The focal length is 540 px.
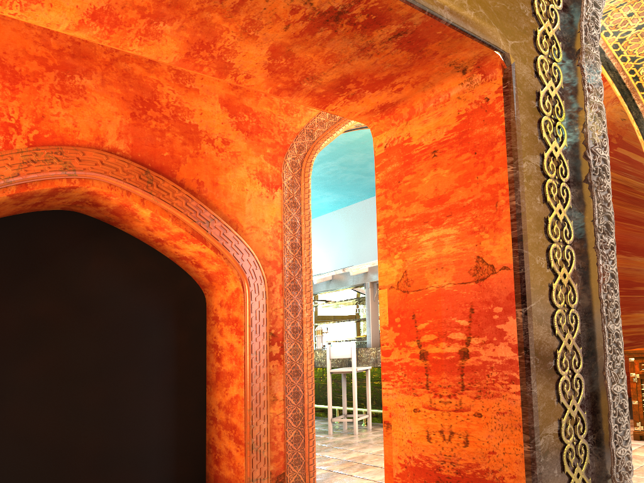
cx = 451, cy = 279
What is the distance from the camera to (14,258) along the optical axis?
4.36m

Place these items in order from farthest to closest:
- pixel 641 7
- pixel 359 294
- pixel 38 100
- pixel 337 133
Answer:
1. pixel 359 294
2. pixel 337 133
3. pixel 641 7
4. pixel 38 100

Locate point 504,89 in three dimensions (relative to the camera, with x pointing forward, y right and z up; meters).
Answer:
(2.71, 0.25, 0.96)

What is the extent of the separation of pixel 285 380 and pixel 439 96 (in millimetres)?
3209

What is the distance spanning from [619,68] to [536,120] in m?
3.67

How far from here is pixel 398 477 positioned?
3141 millimetres

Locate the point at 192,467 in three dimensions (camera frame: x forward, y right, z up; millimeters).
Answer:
(5159, -2464, -1808)

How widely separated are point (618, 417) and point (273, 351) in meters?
3.35

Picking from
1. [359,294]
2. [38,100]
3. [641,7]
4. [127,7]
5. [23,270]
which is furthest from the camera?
[359,294]

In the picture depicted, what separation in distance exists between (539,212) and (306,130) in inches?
142

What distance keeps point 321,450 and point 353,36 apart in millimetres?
5556

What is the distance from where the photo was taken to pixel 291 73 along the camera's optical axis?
2.74 metres

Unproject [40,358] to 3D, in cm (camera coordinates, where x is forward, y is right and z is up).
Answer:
(442, -337, -65)

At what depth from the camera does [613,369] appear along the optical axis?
9.57 ft

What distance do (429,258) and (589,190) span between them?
97 centimetres

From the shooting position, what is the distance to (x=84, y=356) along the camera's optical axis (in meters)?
4.63

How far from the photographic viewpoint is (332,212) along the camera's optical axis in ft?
41.5

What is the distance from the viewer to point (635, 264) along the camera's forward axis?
10.7 meters

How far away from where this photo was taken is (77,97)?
13.4 feet

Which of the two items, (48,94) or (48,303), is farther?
(48,303)

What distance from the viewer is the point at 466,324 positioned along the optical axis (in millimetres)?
2817

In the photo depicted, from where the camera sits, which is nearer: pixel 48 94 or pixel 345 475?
pixel 48 94

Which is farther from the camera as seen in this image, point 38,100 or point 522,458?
point 38,100
